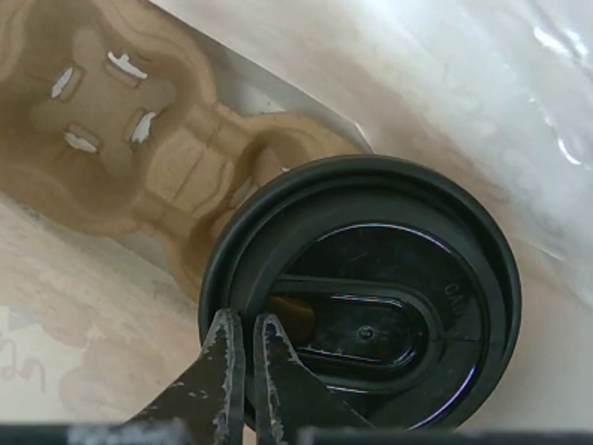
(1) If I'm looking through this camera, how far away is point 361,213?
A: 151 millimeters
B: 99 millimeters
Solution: A
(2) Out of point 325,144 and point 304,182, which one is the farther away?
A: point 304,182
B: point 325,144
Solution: B
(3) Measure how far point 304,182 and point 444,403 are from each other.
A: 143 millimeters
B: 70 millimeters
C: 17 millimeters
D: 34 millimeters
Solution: B
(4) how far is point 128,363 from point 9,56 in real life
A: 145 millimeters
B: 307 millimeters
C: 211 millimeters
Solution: A
